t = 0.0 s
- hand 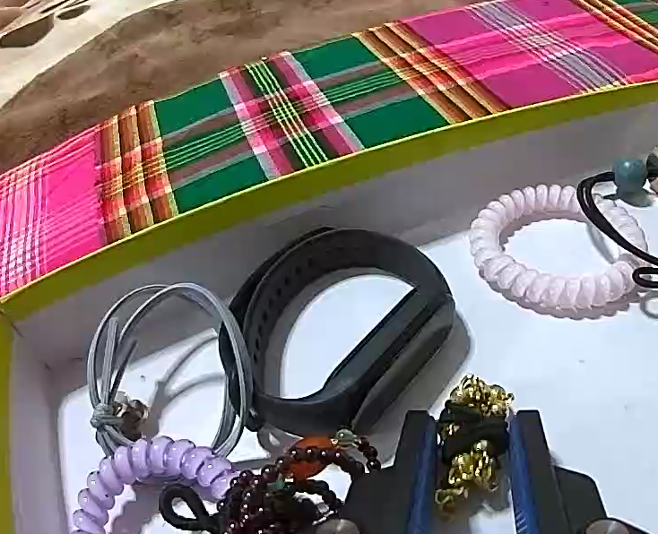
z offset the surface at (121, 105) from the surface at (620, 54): 16 cm
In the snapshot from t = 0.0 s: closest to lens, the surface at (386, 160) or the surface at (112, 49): the surface at (386, 160)
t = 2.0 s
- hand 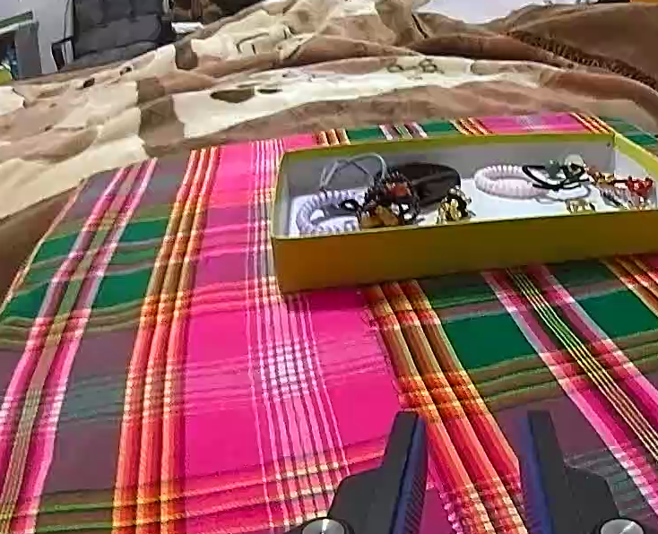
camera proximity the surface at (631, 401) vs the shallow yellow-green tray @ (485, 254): the surface at (631, 401)
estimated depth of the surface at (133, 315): 31 cm
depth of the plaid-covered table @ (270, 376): 25 cm
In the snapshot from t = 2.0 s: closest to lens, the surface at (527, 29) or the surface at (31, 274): the surface at (31, 274)
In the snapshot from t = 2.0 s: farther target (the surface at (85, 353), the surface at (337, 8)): the surface at (337, 8)
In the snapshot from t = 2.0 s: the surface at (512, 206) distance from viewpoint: 37 cm
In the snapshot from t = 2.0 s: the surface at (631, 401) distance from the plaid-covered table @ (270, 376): 16 cm
